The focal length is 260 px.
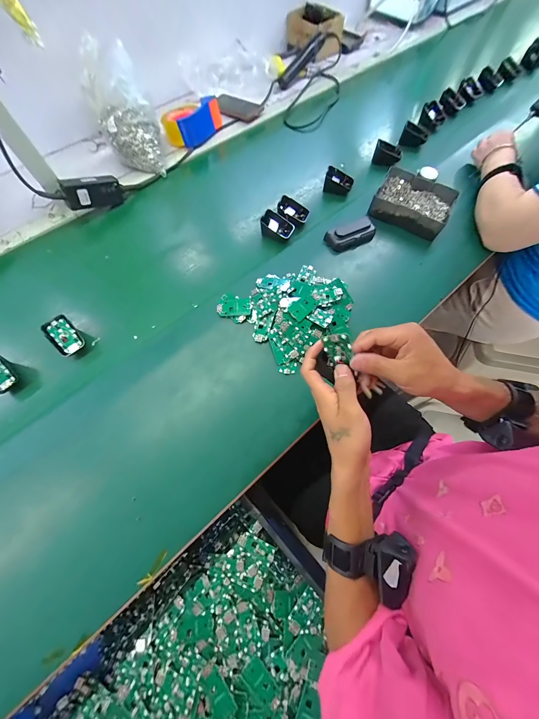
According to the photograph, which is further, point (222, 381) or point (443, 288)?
point (443, 288)

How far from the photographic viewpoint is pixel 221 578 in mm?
419

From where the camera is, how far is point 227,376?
448 millimetres

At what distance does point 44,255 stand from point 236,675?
91.7cm

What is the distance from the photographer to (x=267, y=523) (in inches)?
16.62

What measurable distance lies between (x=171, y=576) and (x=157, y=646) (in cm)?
8.6

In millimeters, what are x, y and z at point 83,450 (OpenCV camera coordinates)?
(-299, 146, 415)

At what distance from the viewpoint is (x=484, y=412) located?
321 mm

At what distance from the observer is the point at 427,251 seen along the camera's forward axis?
568mm

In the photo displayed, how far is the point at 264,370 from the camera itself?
1.471 ft

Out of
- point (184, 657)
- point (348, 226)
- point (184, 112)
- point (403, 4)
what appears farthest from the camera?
point (403, 4)

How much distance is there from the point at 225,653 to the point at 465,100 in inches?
56.87

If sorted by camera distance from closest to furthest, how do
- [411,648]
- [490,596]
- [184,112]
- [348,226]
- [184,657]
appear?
[490,596], [411,648], [184,657], [348,226], [184,112]

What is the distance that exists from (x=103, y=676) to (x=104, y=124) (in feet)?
3.469

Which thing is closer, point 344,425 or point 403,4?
point 344,425

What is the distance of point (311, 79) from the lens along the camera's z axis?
0.854m

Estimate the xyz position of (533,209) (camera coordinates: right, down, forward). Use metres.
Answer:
(0.529, -0.299, 0.517)

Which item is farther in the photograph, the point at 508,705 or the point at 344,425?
the point at 344,425

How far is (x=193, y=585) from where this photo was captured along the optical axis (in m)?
0.420

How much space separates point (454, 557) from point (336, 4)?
216.6 cm

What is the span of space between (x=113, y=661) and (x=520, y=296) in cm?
105.9

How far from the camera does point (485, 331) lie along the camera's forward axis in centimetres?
72.2

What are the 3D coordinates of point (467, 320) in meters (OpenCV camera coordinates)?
(0.561, -0.109, 0.731)
